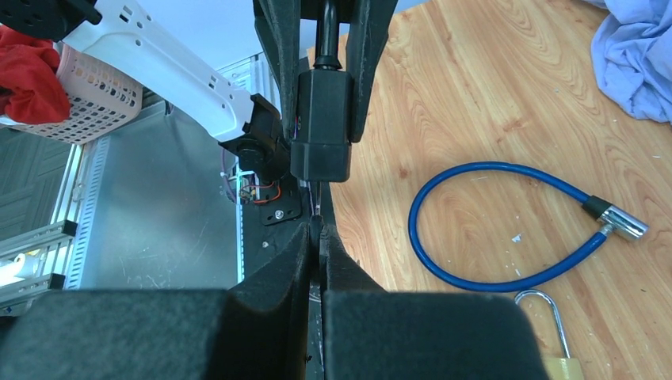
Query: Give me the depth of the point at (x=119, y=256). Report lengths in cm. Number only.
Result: 62.3
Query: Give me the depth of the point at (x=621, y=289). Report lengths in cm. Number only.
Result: 36.5
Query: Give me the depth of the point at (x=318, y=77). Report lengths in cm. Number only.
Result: 14.4
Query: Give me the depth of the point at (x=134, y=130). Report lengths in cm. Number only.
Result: 77.3
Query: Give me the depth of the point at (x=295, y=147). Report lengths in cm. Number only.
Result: 15.8
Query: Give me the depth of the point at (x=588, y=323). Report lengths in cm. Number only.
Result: 36.2
